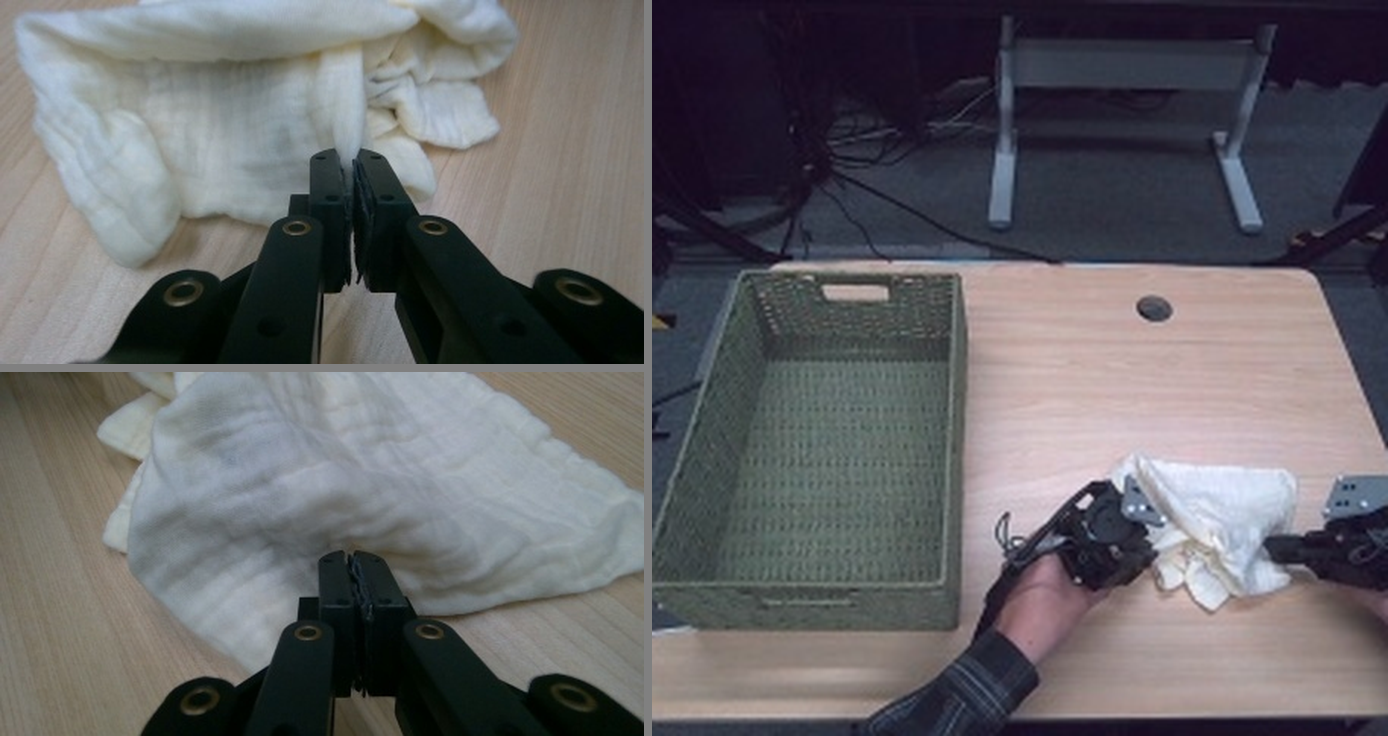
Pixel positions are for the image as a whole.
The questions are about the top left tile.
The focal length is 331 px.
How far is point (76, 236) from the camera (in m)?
0.117
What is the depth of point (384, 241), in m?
0.081
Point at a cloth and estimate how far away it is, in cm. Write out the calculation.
Location: (229, 144)
Opposite edges: (44, 144), (483, 96)
Apparent span = √((483 - 44)² + (144 - 96)²) = 442 px
Actual span ≈ 17.0 cm
Distance from the camera = focal length × actual span / apparent span = 331 × 17.0 / 442 = 12.7 cm
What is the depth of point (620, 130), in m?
0.155
